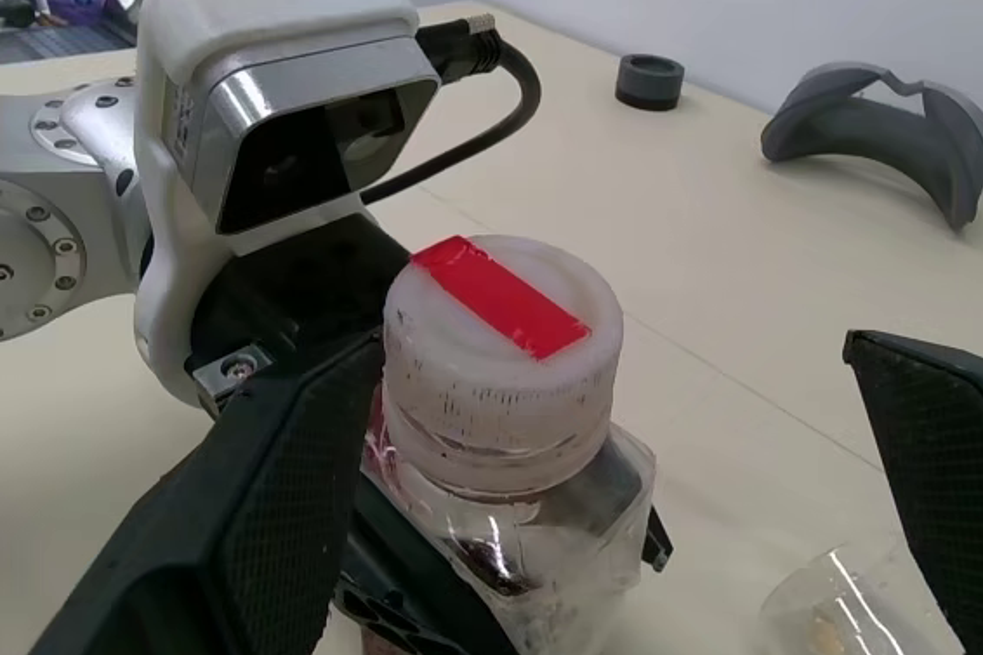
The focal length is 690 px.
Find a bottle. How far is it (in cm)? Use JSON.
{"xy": [495, 447], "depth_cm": 10.7}
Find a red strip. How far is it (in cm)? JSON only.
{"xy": [511, 306], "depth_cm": 11.5}
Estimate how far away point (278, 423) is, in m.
0.069
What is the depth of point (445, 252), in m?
0.126
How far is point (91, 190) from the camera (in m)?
0.175
